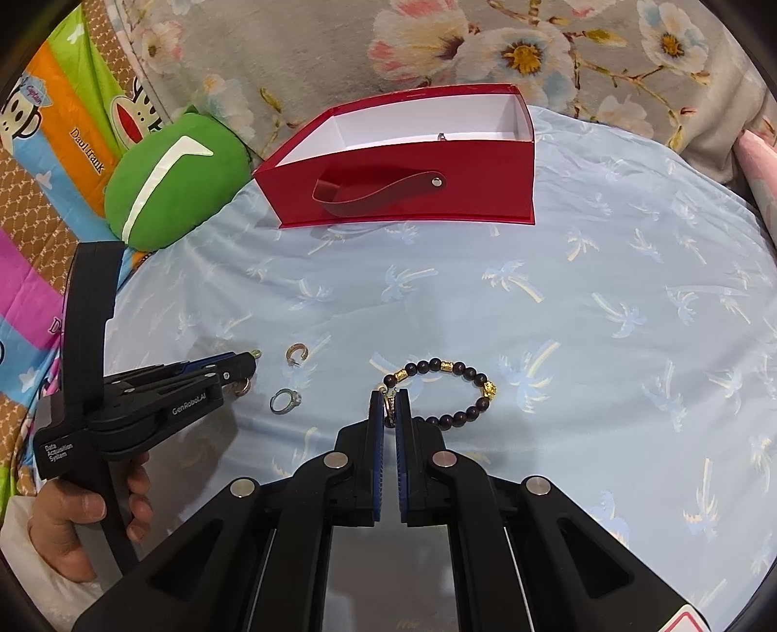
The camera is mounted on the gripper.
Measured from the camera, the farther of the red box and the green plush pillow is the green plush pillow.
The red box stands 107 mm high.
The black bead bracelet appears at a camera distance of 171 mm.
